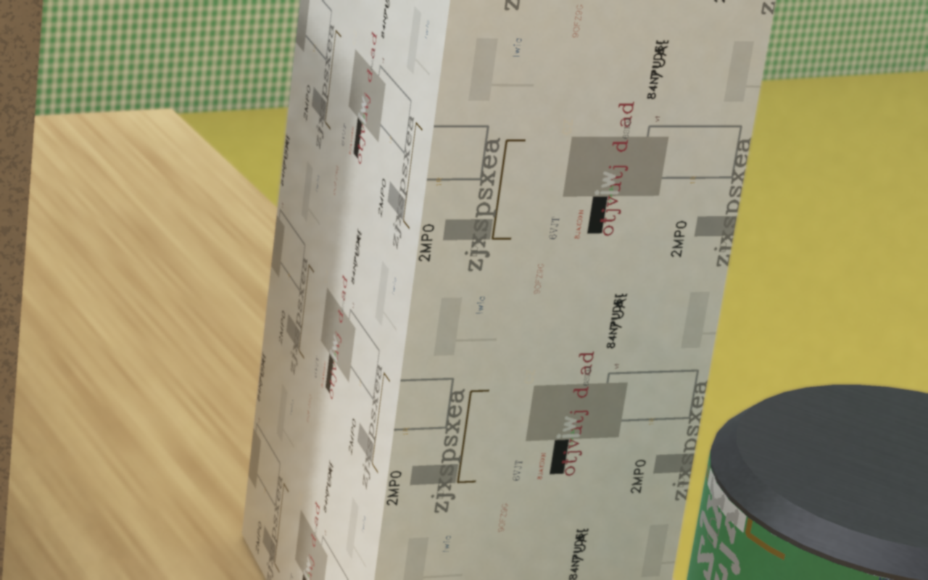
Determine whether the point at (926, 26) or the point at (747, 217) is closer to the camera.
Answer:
the point at (747, 217)
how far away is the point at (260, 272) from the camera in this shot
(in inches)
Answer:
32.6 inches
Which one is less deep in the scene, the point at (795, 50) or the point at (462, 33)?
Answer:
the point at (462, 33)
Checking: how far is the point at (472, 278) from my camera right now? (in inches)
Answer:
22.1 inches
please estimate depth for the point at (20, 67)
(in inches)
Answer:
21.6 inches
